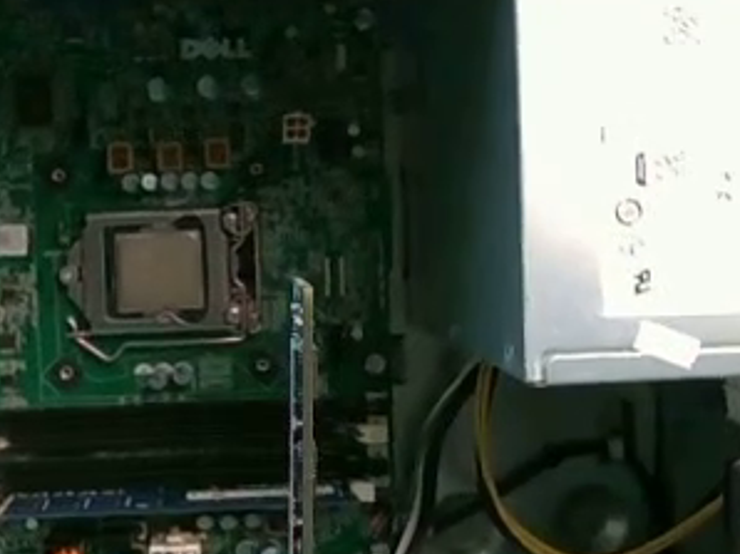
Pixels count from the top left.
Question: Before I pick it up, is the CPU socket wider than 6 centimeters?
1. No 2. Yes
Answer: 1

Question: Straight-line distance, the motherboard at pixel 36,224 to the CPU socket at pixel 147,269?
1. 4.6 centimeters 2. 3.3 centimeters
Answer: 1

Question: The CPU socket — real length?
1. 7.1 centimeters 2. 4.3 centimeters
Answer: 1

Question: Give me the depth of the CPU socket.
1. 279.9 centimeters 2. 72.7 centimeters 3. 37.1 centimeters 4. 142.7 centimeters
Answer: 3

Question: From the camera, how far is the motherboard?
1. 18.4 centimeters 2. 76.5 centimeters 3. 37.5 centimeters
Answer: 3

